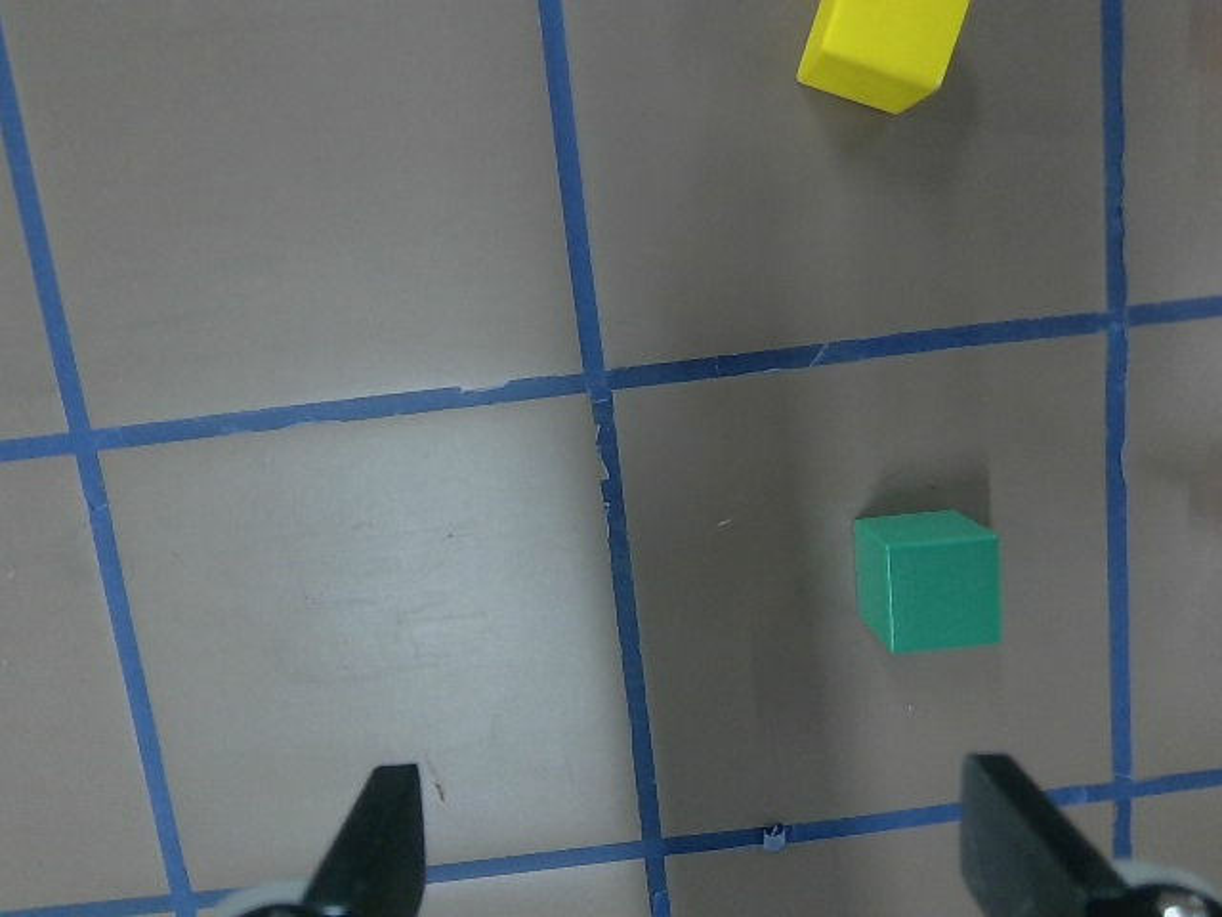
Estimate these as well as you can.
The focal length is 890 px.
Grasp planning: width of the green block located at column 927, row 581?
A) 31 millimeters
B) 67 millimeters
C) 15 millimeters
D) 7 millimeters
B
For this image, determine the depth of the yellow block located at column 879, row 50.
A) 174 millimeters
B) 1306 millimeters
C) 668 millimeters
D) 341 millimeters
D
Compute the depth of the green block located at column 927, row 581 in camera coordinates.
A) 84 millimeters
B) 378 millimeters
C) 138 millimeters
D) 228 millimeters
B
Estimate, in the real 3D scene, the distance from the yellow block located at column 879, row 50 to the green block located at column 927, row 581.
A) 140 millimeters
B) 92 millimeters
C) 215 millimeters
C
